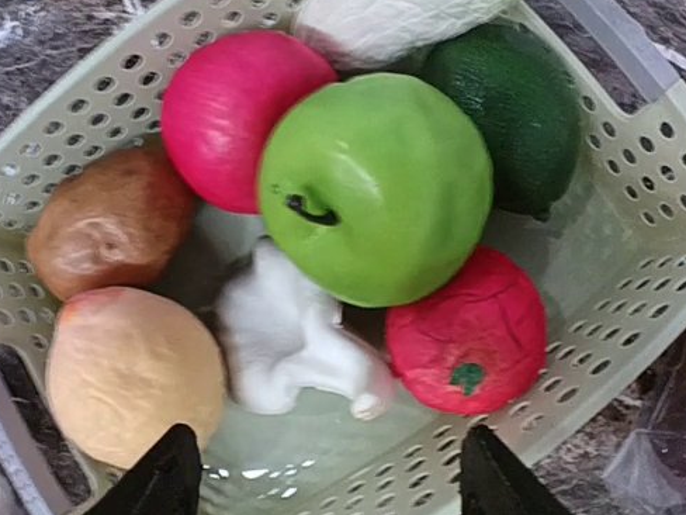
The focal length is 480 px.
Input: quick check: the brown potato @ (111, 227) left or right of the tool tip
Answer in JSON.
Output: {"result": "left"}
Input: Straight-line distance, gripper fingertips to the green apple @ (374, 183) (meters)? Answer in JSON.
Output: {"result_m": 0.07}
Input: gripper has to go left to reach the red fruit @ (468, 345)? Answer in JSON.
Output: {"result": false}
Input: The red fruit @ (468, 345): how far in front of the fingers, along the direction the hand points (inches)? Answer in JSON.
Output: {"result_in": 2}
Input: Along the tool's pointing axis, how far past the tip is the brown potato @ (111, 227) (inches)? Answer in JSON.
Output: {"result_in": 4}
